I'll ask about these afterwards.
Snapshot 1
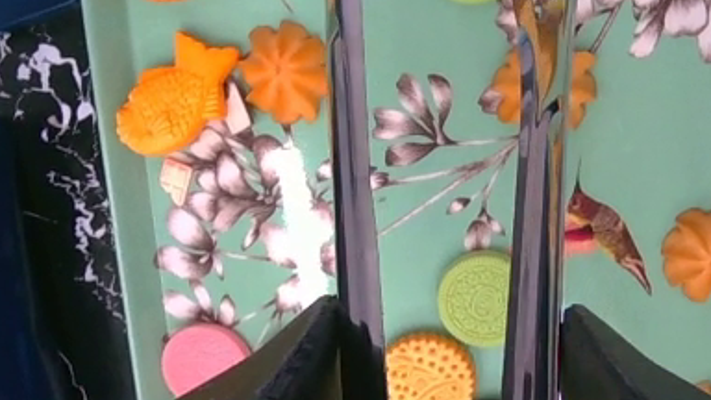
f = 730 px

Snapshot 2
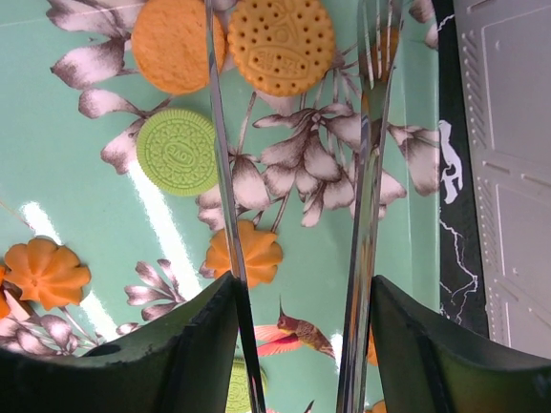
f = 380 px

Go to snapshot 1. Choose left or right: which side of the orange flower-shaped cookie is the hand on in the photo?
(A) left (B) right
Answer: (A) left
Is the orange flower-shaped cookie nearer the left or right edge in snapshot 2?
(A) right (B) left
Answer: (B) left
